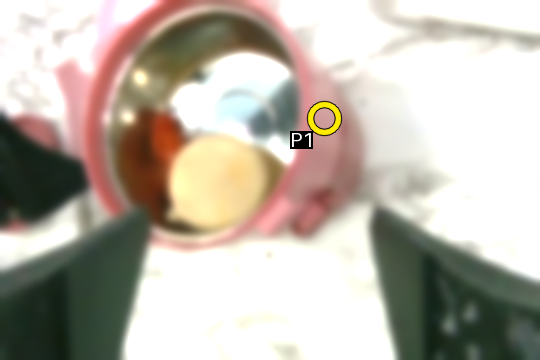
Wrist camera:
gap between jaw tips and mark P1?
I estimate 10 cm.
